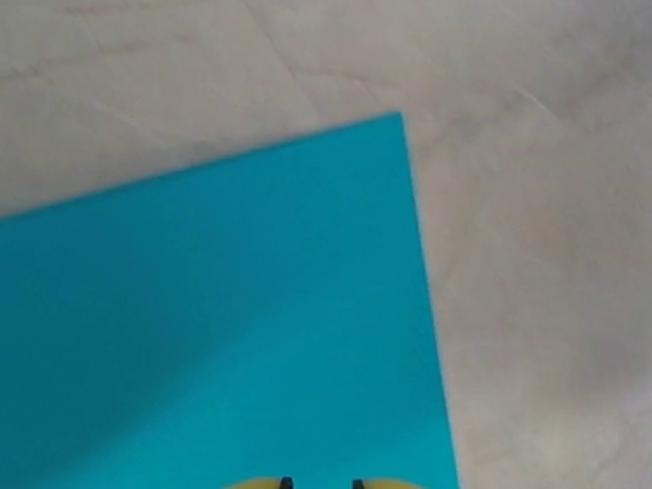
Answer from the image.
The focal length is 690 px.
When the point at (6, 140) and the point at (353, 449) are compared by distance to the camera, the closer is the point at (6, 140).
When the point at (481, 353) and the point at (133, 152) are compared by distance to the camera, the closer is the point at (133, 152).
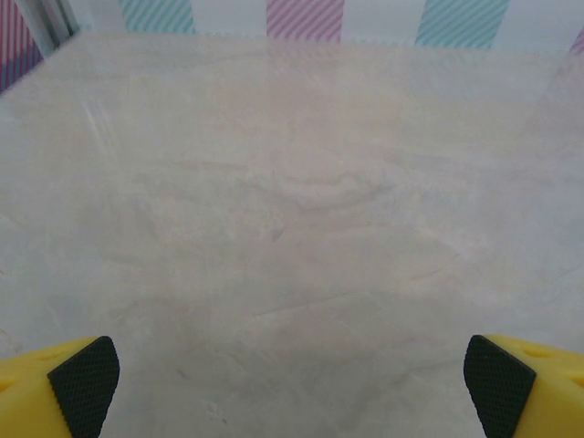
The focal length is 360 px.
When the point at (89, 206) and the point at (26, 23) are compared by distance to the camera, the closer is the point at (89, 206).
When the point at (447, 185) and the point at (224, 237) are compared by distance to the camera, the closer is the point at (224, 237).
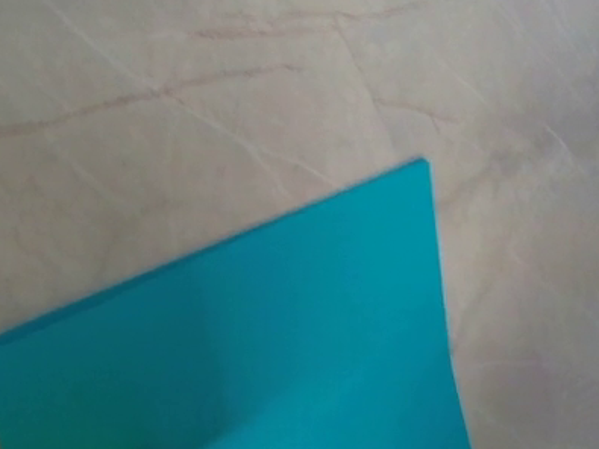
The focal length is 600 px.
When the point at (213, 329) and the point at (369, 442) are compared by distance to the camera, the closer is the point at (213, 329).
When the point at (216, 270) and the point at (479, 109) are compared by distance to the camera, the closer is the point at (216, 270).
